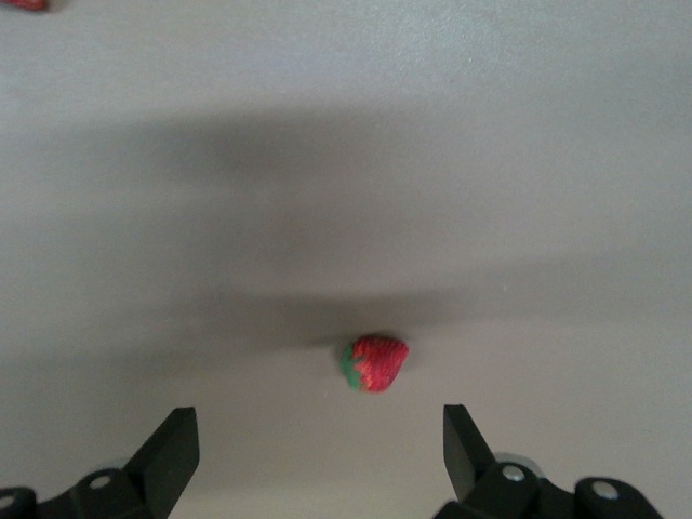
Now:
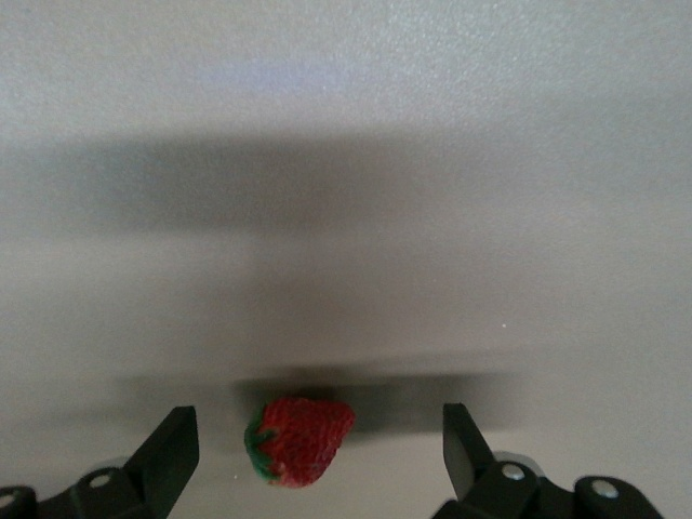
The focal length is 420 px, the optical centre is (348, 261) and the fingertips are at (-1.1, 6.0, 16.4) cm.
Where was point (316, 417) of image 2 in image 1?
[386, 350]
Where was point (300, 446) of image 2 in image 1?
[376, 368]
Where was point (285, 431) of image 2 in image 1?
[369, 361]
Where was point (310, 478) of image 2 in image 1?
[387, 389]
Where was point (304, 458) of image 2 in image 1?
[379, 375]
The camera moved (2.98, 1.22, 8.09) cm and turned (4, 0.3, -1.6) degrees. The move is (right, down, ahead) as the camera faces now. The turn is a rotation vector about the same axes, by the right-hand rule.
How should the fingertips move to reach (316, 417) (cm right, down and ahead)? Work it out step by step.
Same point in image 1: (386, 350)
Lens distortion: small
Corrected for the turn = (386, 350) rotated by (-4, -0.3, 1.6) degrees = (381, 382)
Parallax in x = 381 - 316 = 65 px
Pixels from centre = 381 - 348 = 33 px
Depth = (focal length · move right - pixels from centre · move ahead) / parallax = (420 · 2.98 - 33 · 8.09) / 65 = (1251.6 - 266.97) / 65 = 984.63 / 65 = 15.1 cm
Right of the camera = (x - centre x) · depth / focal length = (316 - 348) · 15.1 / 420 = -1.2 cm
Down from the camera = (y - centre y) · depth / focal length = (417 - 261) · 15.1 / 420 = 5.6 cm
Offset = (right, down, depth) - fingertips = (-1.2, 5.6, 15.1) - (-1.1, 6.0, 16.4) = (-0.1, -0.4, -1.3) cm
Between the fingers? yes
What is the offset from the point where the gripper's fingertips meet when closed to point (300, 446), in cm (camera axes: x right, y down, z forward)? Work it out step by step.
Same point in image 1: (376, 368)
Lens distortion: small
Corrected for the turn = (376, 368) rotated by (-4, -0.3, 1.6) degrees = (371, 401)
Parallax in x = 371 - 300 = 71 px
Pixels from centre = 371 - 348 = 23 px
Depth = (focal length · move right - pixels from centre · move ahead) / parallax = (420 · 2.98 - 23 · 8.09) / 71 = (1251.6 - 186.07) / 71 = 1065.53 / 71 = 15.0 cm
Right of the camera = (x - centre x) · depth / focal length = (300 - 348) · 15.0 / 420 = -1.7 cm
Down from the camera = (y - centre y) · depth / focal length = (446 - 261) · 15.0 / 420 = 6.6 cm
Offset = (right, down, depth) - fingertips = (-1.7, 6.6, 15.0) - (-1.1, 6.0, 16.4) = (-0.6, 0.6, -1.4) cm
Between the fingers? yes
